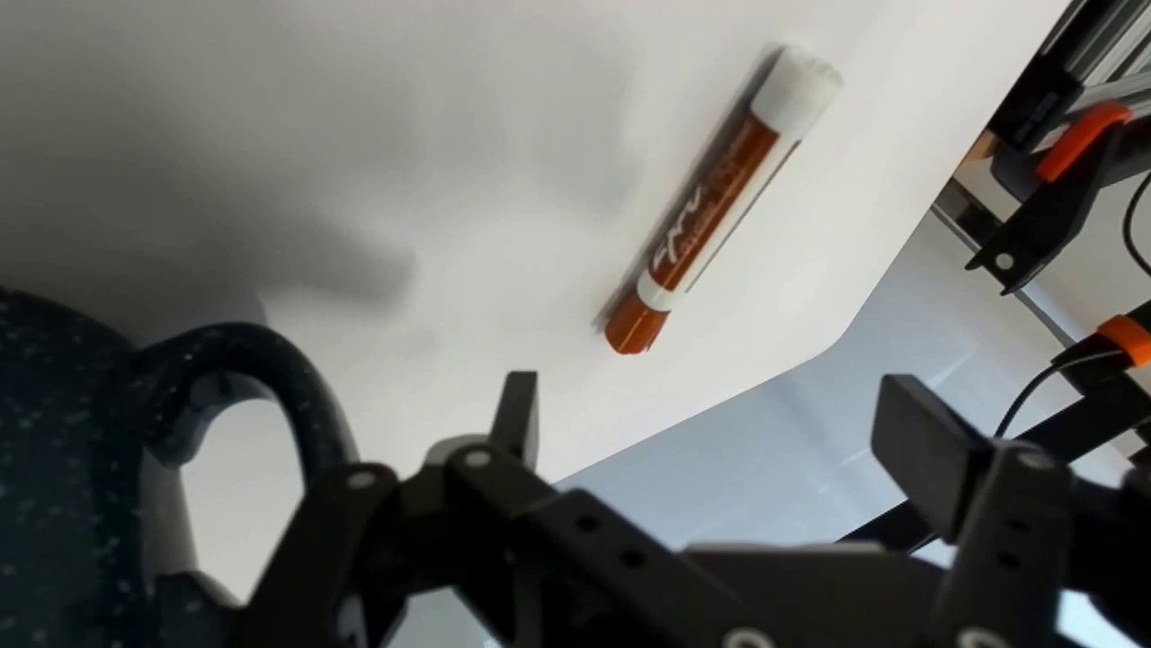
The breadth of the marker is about 1.7 cm.
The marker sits 20.3 cm from the camera.
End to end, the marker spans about 11.7 cm.
